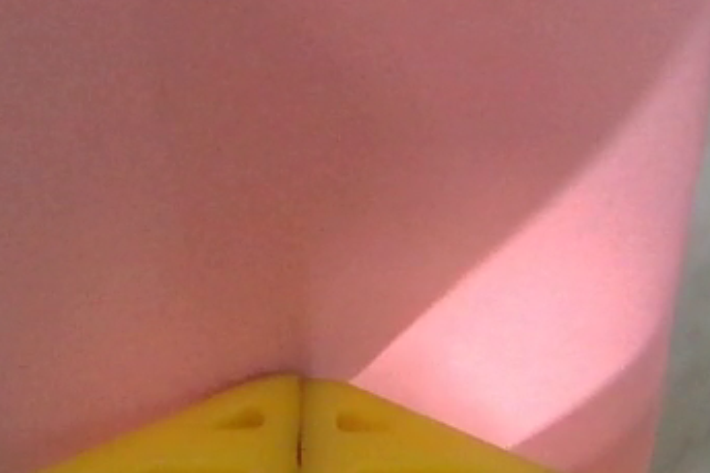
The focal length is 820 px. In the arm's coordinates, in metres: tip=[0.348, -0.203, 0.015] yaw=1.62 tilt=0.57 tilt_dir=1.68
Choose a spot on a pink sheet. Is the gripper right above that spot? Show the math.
Pink sheet: pixel (341, 102)
Where the gripper would land: (297, 417)
Offset right in the picture: about 0.003 m
Offset up in the picture: about 0.040 m
Picture right, in the arm's axes = (cos(yaw), sin(yaw)) = (cos(1.62), sin(1.62)) = (-0.049, 0.999)
Picture up, in the arm's axes = (-sin(yaw), cos(yaw)) = (-0.999, -0.049)
Move = offset right * picture right + offset up * picture up = 0.003 * (-0.049, 0.999) + 0.040 * (-0.999, -0.049) = (-0.040, 0.001) m
Goal = tip + move = (0.348, -0.203) + (-0.040, 0.001) = (0.308, -0.202) m
Length of the move = sqrt((-0.040)^2 + 0.001^2) = 0.040 m
Lined up (within 0.02 m)? 0.040 >= 0.02, so no
